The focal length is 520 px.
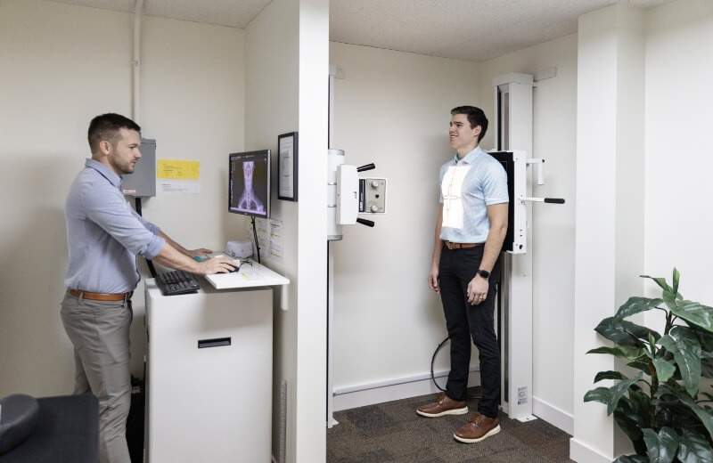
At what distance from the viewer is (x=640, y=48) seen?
2.56 metres

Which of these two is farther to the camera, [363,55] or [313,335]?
[363,55]

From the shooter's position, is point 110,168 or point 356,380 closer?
point 110,168

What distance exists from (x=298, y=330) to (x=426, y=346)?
1.51 meters

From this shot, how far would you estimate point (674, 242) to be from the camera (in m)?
2.50

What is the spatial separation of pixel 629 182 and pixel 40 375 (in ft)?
10.2

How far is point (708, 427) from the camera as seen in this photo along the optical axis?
6.72 ft

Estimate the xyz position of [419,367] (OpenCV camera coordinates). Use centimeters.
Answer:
(43, 93, 355)

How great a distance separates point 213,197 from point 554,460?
2.34 m

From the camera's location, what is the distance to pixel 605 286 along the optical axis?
2.53 metres

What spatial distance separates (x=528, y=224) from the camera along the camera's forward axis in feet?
10.2

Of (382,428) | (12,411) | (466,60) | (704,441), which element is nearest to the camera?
(12,411)

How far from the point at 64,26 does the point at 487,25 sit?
2242 mm

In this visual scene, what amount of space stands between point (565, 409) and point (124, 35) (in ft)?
10.7

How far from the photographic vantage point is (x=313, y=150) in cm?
232

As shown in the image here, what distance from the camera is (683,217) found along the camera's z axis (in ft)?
8.06

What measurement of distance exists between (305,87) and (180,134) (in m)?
1.04

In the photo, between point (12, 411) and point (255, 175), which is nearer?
point (12, 411)

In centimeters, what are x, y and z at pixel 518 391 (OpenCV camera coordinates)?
(98, 97, 316)

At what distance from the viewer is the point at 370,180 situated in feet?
8.55

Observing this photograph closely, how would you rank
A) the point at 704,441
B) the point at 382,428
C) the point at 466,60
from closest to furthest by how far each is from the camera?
the point at 704,441 < the point at 382,428 < the point at 466,60

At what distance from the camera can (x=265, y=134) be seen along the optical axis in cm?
274

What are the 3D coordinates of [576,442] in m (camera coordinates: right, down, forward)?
(1.13, 1.08, 2.67)
